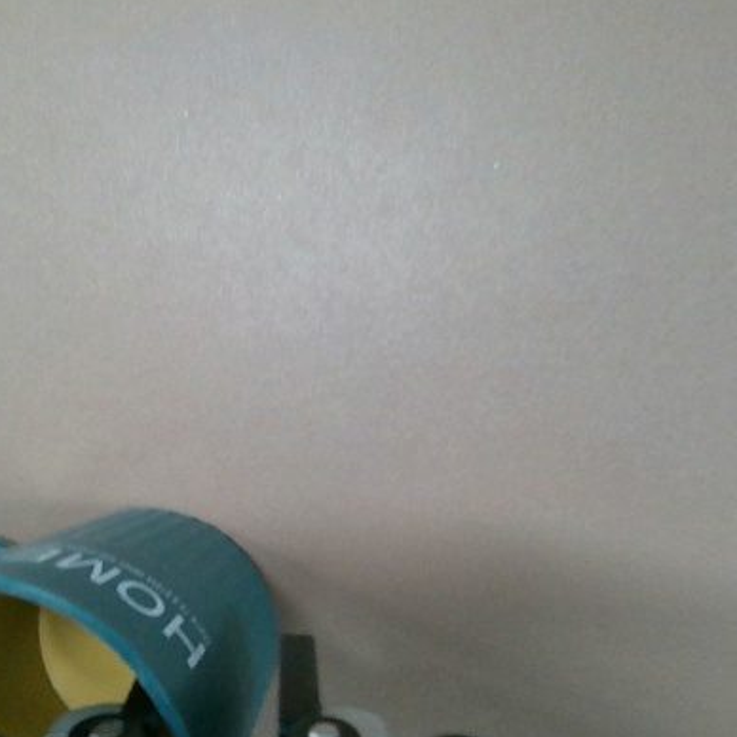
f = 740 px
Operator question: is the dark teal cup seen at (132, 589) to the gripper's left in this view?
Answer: yes
